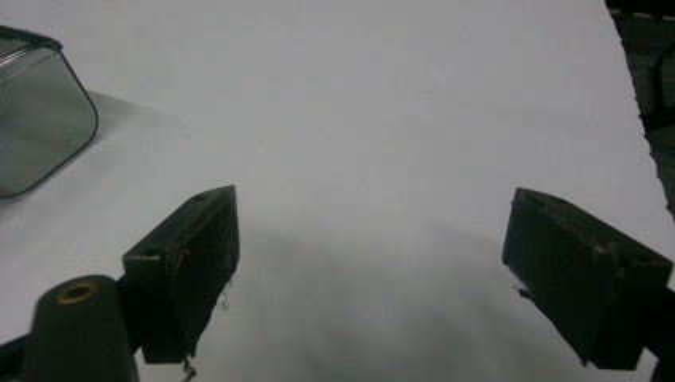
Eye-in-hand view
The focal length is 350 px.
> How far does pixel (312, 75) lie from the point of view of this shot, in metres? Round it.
Roughly 0.22 m.
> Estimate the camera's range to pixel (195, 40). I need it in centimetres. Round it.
The camera is 25 cm from pixel (195, 40).
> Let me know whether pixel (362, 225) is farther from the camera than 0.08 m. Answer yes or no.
Yes.
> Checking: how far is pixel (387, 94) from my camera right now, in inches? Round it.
I'd say 8 in.
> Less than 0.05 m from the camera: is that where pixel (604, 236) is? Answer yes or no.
No.
